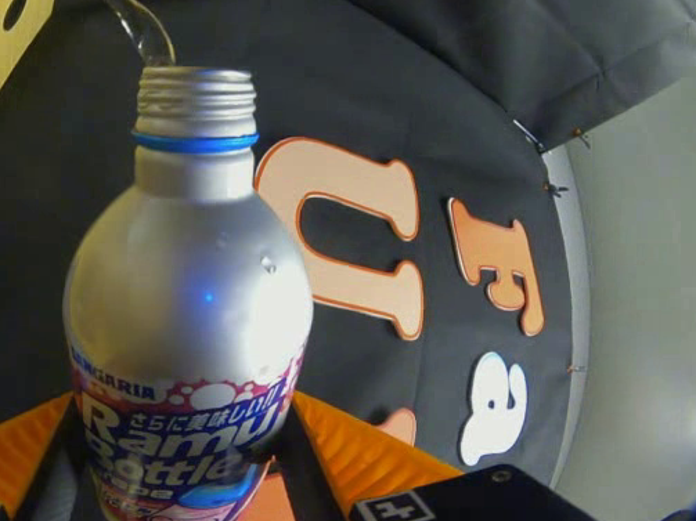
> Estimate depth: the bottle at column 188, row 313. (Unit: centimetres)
8.1 cm
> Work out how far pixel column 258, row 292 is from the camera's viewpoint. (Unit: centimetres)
9.0 cm
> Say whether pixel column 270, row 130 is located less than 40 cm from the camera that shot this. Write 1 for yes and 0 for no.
0
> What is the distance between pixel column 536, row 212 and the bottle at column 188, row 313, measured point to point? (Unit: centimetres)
120.6 cm
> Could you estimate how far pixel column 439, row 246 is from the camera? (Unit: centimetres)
73.1 cm
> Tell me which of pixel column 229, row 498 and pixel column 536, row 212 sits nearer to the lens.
pixel column 229, row 498
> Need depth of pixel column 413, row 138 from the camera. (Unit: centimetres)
76.7 cm
